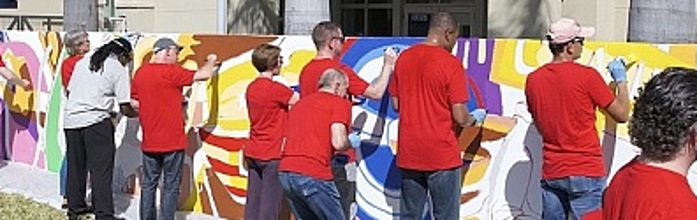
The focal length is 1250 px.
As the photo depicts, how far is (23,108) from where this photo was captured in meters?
13.9

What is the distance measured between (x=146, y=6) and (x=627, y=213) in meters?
24.6

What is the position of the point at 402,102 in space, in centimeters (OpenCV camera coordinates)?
(33, -4, 758)

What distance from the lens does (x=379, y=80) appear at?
8493mm

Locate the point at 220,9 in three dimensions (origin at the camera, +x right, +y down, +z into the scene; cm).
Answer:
(-167, -131, 1638)

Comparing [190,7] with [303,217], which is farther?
[190,7]

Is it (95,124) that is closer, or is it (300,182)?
(300,182)

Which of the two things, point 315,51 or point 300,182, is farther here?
point 315,51

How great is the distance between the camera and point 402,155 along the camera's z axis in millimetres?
7517

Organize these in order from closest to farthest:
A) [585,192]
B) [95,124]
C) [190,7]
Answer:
[585,192] → [95,124] → [190,7]

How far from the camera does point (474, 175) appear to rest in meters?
8.65

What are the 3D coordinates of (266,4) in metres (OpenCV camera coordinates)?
(-1.61, -2.08, 24.63)

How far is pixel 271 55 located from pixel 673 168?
531cm

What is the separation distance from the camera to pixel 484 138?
337 inches

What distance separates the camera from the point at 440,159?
7.39m

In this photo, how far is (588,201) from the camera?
7019 millimetres

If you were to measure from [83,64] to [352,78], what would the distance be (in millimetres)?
2918

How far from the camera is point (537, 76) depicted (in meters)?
7.02

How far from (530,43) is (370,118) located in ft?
4.97

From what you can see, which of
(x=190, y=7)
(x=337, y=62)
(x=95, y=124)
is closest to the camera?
(x=337, y=62)

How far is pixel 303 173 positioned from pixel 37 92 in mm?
6862

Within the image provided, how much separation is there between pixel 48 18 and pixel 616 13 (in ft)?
67.9

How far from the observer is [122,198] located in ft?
38.7
